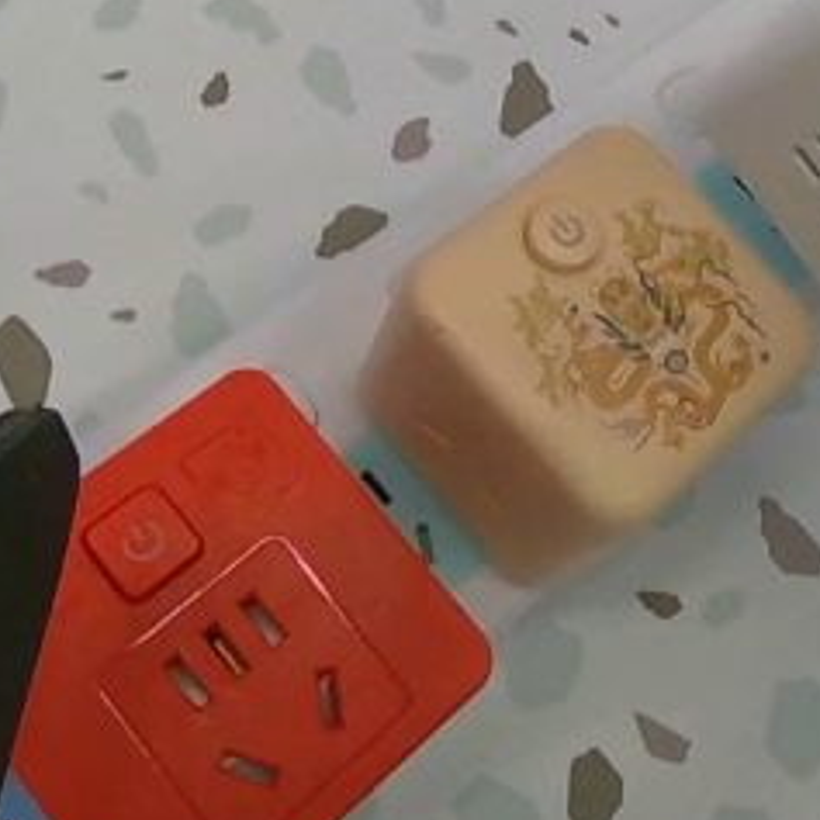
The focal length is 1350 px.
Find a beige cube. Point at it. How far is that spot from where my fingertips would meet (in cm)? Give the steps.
Where the fingertips would meet: pixel (459, 438), depth ≈ 14.8 cm
Beige cube: pixel (586, 344), depth ≈ 21.9 cm
Forward = object depth − fingertip depth = 21.9 − 14.8 = 7.1 cm
Right of the fingertips ≈ 1.7 cm
Down from the fingertips ≈ -0.4 cm
Distance = √(forward² + right² + down²) = √(7.1² + 1.7² + (-0.4)²) = 7.3 cm
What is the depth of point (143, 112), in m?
0.315
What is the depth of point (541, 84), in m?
0.348
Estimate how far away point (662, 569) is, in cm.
29.9
